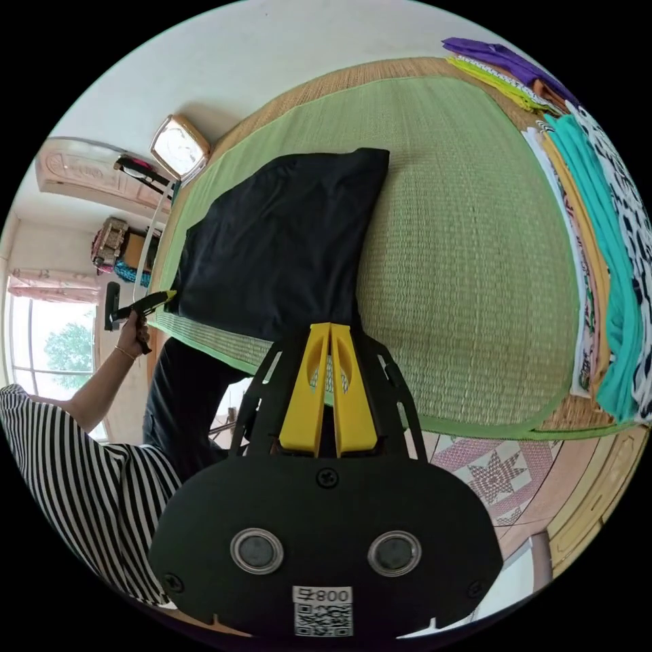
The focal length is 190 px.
Distance of the spot at pixel x=245, y=218 from the lens?
a) 55.3 cm
b) 25.6 cm
c) 37.6 cm
c
Which is nearest the camera out of the spot at pixel x=215, y=221 and the spot at pixel x=423, y=231?
a) the spot at pixel x=423, y=231
b) the spot at pixel x=215, y=221
a
farther from camera: the spot at pixel x=179, y=191 or the spot at pixel x=254, y=252?
a) the spot at pixel x=179, y=191
b) the spot at pixel x=254, y=252
a
What's the distance from my viewpoint to the spot at pixel x=173, y=362?
a) 94.6 cm
b) 48.9 cm
c) 354.4 cm
d) 183.1 cm
b
